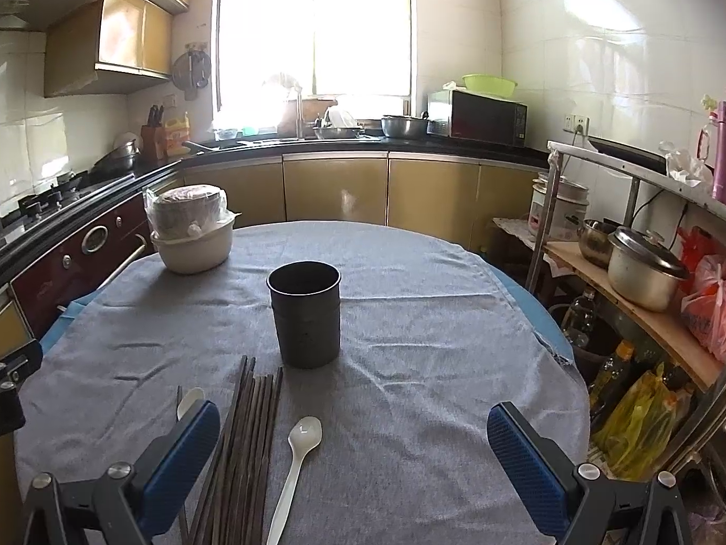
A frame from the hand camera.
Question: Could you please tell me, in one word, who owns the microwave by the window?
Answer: Unknown

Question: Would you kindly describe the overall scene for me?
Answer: This is a kitchen with a cloth-covered table in the middle, holding some utensils and containers. Counters and cabinets run along the walls beneath a bright window, and a shelf with pots and bags stands on the right. Two gripper fingers are visible at the bottom of the view.

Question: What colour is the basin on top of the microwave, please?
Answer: Light green

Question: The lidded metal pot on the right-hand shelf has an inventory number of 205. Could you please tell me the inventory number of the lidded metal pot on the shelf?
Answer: The lidded metal pot's inventory number is 205.

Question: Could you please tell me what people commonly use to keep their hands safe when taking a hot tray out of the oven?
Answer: Oven mitts

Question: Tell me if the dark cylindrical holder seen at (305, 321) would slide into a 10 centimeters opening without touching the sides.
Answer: Yes.

